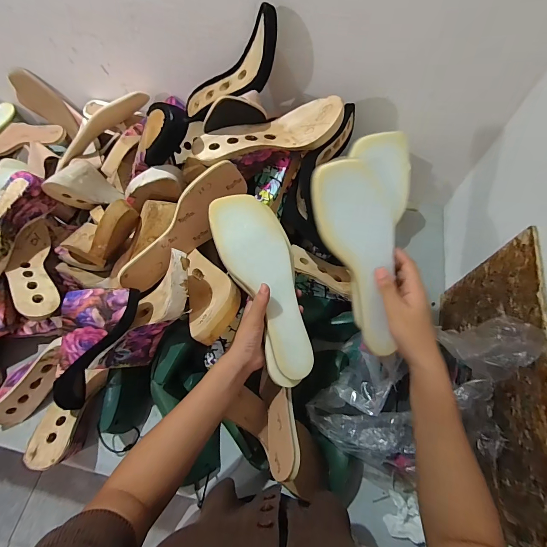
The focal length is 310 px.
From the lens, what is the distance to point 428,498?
0.342m

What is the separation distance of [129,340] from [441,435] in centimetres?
42.2

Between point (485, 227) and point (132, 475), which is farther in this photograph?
point (485, 227)

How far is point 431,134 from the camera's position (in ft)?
1.947

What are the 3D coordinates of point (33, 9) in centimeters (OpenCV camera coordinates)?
(-42.7, -46.8, 55.7)

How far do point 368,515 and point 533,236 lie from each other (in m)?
0.481

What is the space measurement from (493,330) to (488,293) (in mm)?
111

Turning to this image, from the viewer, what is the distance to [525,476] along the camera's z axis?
0.349m

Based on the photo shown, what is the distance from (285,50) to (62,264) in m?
0.577

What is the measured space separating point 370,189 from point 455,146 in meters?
0.382

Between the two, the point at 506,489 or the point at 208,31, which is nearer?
the point at 506,489

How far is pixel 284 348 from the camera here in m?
0.403

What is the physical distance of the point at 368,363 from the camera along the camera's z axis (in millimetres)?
531

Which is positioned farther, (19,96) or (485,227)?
(19,96)

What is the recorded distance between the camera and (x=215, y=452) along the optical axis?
1.755 feet

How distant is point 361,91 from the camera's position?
1.813ft

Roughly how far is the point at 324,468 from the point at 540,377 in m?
0.324

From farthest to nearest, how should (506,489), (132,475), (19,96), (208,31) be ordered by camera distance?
(19,96) → (208,31) → (506,489) → (132,475)

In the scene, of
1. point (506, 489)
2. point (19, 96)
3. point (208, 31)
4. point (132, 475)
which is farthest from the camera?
point (19, 96)

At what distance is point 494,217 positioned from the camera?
53.1 centimetres

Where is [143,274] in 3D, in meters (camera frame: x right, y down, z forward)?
(-0.199, 0.001, 0.479)

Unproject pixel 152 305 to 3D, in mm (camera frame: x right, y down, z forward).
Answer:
(-186, 50, 479)

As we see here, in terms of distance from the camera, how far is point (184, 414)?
0.375m
